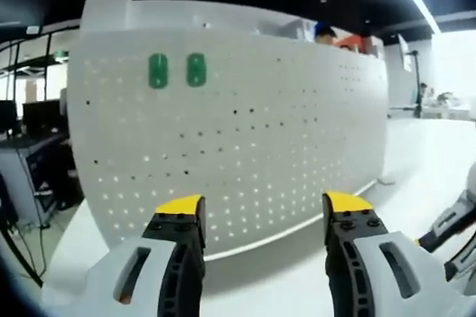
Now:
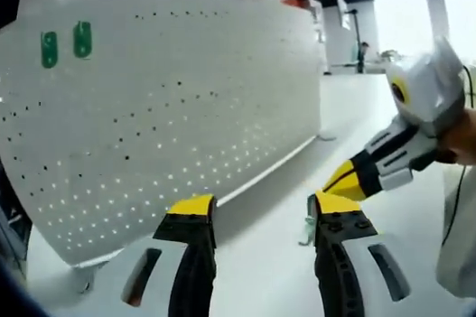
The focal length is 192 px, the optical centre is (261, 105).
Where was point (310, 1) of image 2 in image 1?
[372, 39]
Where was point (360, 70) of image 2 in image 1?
[418, 115]
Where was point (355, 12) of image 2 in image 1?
[415, 53]
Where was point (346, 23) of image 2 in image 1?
[407, 65]
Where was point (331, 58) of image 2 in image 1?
[391, 100]
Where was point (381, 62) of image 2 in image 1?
[438, 106]
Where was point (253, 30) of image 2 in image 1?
[341, 79]
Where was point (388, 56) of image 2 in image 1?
[445, 99]
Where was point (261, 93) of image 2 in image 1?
[342, 137]
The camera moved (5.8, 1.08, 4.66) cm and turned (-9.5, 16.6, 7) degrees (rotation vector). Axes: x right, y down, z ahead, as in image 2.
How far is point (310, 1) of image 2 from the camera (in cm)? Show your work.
Same point in image 1: (372, 39)
Lens distortion: too large to triangulate
Estimated depth ≈ 424.2 cm
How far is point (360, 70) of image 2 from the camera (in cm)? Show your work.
Same point in image 1: (418, 115)
Lens distortion: too large to triangulate
Estimated depth ≈ 194.7 cm
